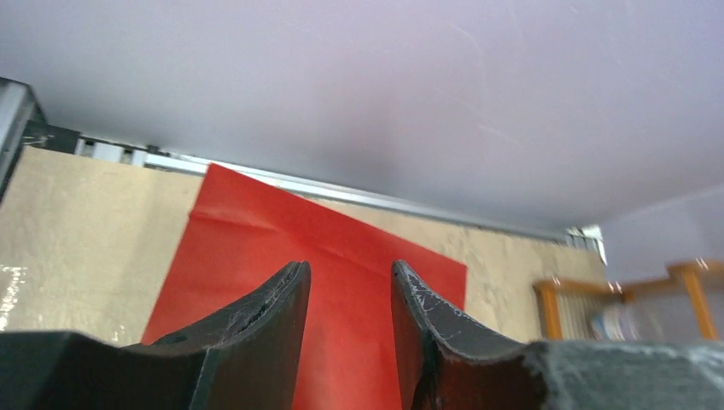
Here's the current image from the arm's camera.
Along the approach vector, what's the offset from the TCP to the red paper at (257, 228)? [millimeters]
132 mm.

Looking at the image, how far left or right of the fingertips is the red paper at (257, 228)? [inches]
Left: 3.7 in.

